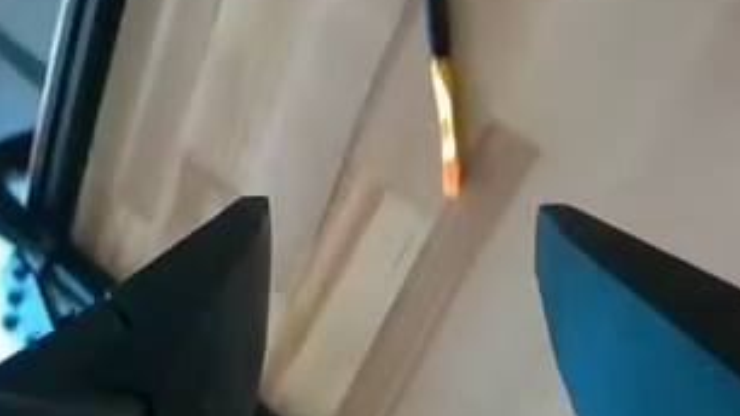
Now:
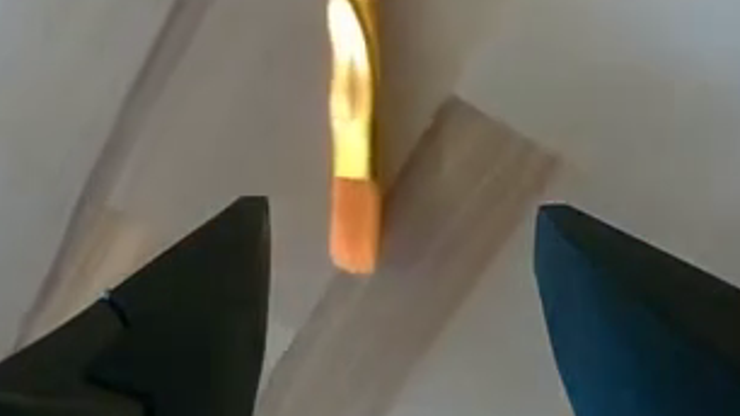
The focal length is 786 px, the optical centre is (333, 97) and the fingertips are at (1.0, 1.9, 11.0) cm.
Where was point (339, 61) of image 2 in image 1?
[439, 115]
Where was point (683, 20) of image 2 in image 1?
[589, 89]
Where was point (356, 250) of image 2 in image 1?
[452, 187]
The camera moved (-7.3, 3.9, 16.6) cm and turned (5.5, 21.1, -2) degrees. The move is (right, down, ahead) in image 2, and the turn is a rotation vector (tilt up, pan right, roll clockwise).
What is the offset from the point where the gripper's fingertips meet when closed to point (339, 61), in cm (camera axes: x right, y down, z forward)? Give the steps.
In image 1: (439, 115)
Lens distortion: small
Corrected for the turn = (439, 115) rotated by (-5.5, -21.1, 2) degrees = (143, 191)
Parallax in x = 143 - 339 = -196 px
Pixels from centre = 143 - 333 = -190 px
Depth = (focal length · move right - pixels from centre · move ahead) / parallax = (786 · (-7.3) - (-190) · 16.6) / (-196) = (-5737.8 - (-3154)) / (-196) = -2583.8 / (-196) = 13.2 cm
Right of the camera = (x - centre x) · depth / focal length = (339 - 333) · 13.2 / 786 = 0.1 cm
Down from the camera = (y - centre y) · depth / focal length = (61 - 97) · 13.2 / 786 = -0.6 cm
Offset = (right, down, depth) - fingertips = (0.1, -0.6, 13.2) - (1.0, 1.9, 11.0) = (-0.9, -2.5, 2.2) cm
Would the fingertips close on that exact spot? no
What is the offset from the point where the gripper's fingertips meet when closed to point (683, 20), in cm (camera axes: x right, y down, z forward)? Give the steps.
In image 1: (589, 89)
Lens distortion: small
Corrected for the turn = (589, 89) rotated by (-5.5, -21.1, 2) degrees = (290, 168)
Parallax in x = 290 - 683 = -393 px
Pixels from centre = 290 - 333 = -43 px
Depth = (focal length · move right - pixels from centre · move ahead) / parallax = (786 · (-7.3) - (-43) · 16.6) / (-393) = (-5737.8 - (-713.8)) / (-393) = -5024 / (-393) = 12.8 cm
Right of the camera = (x - centre x) · depth / focal length = (683 - 333) · 12.8 / 786 = 5.7 cm
Down from the camera = (y - centre y) · depth / focal length = (20 - 97) · 12.8 / 786 = -1.3 cm
Offset = (right, down, depth) - fingertips = (5.7, -1.3, 12.8) - (1.0, 1.9, 11.0) = (4.7, -3.2, 1.8) cm
Would the fingertips close on that exact spot? no
